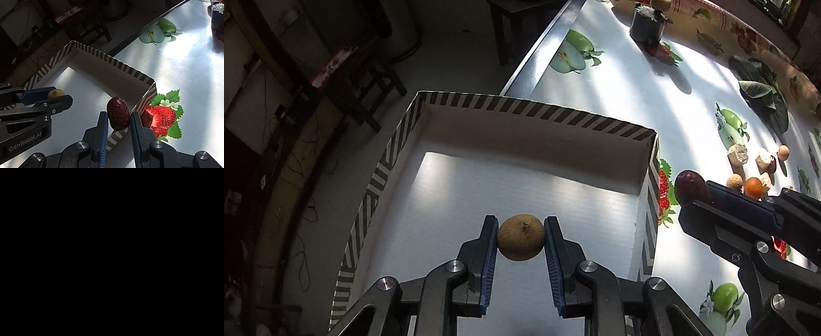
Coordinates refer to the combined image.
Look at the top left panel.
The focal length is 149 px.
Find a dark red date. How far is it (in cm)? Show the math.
Position in the image: (118, 116)
Opposite edges: (115, 97), (123, 129)
Apparent size = √((123 − 115)² + (129 − 97)²) = 33 px
Real size ≈ 2.9 cm
Distance from the camera = focal length × real size / apparent size = 149 × 2.9 / 33 = 13.1 cm
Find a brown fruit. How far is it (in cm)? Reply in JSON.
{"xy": [56, 92], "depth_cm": 18.5}
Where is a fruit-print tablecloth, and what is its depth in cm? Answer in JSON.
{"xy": [199, 72], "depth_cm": 23.5}
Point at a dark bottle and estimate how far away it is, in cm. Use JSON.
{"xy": [223, 18], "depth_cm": 24.1}
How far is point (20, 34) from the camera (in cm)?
156.0
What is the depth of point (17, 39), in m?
1.566
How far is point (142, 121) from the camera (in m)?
0.217
